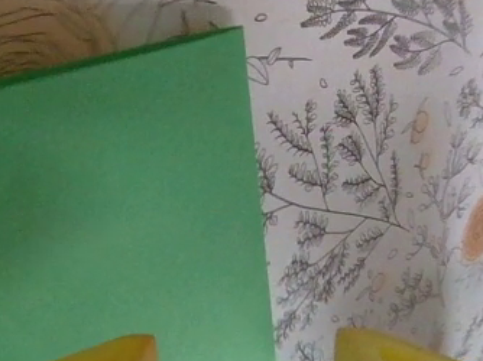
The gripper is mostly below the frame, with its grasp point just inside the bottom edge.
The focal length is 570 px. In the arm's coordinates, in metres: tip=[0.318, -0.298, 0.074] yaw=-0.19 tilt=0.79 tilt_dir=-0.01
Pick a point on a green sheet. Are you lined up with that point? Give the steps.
Green sheet: pixel (20, 223)
Spot straight below the gripper: (92, 257)
Gap right in the image ~ -0.014 m
Gap up in the image ~ 0.014 m
Image right, in the arm's axes = (cos(yaw), sin(yaw)) = (cos(-0.19), sin(-0.19)) = (0.982, -0.189)
Image up, in the arm's axes = (-sin(yaw), cos(yaw)) = (0.189, 0.982)
Move = gap right * image right + gap up * image up = -0.014 * (0.982, -0.189) + 0.014 * (0.189, 0.982) = (-0.011, 0.016) m
New position = tip + move = (0.318, -0.298) + (-0.011, 0.016) = (0.307, -0.282) m
Length of the move = sqrt((-0.011)**2 + 0.016**2) = 0.019 m
Lined up (within 0.02 m)? 0.019 < 0.02, so yes
